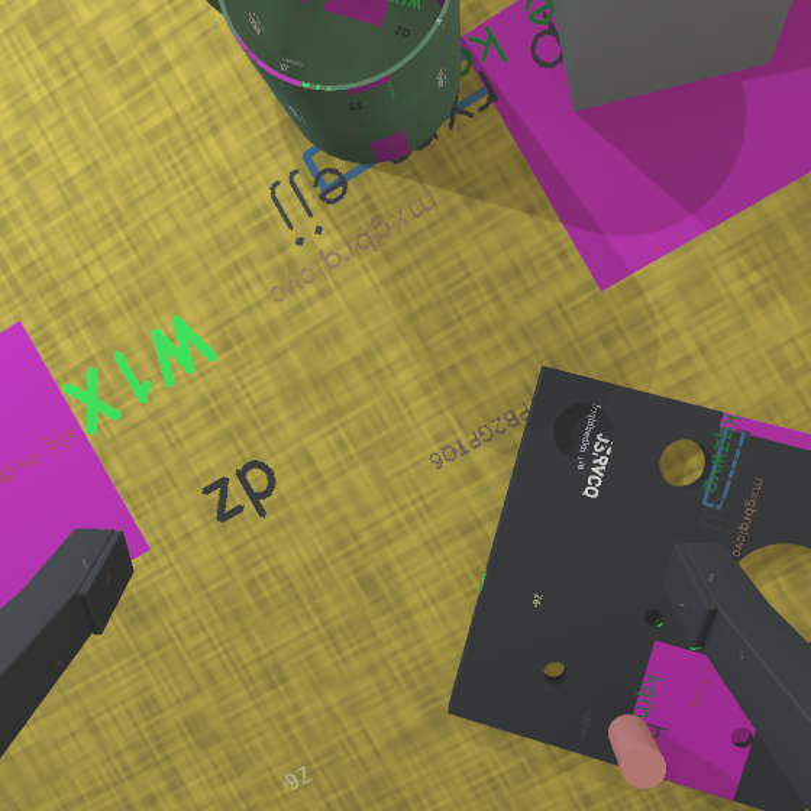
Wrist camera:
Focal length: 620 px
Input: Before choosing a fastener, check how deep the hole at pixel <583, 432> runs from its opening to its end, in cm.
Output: 0.6
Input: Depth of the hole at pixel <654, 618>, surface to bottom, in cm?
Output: 0.5
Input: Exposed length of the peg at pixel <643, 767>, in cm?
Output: 2.3
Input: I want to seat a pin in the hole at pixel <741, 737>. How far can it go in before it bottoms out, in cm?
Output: 0.4
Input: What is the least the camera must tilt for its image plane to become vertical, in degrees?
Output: 83
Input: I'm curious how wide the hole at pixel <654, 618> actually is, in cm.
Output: 0.8
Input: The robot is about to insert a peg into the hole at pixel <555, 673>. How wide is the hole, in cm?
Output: 1.1
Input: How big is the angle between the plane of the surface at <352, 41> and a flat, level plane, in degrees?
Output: 0
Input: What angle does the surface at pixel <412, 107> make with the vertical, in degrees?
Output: 0
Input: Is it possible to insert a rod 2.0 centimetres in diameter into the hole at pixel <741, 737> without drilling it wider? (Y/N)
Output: N
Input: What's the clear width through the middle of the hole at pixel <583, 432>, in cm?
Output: 2.6
